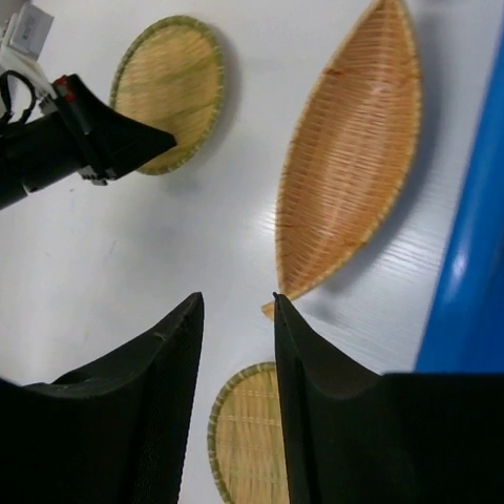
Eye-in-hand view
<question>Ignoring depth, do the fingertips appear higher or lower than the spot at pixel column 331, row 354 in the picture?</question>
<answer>higher</answer>
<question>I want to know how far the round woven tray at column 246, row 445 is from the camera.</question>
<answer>405 mm</answer>
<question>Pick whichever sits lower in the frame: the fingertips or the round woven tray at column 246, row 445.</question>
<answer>the round woven tray at column 246, row 445</answer>
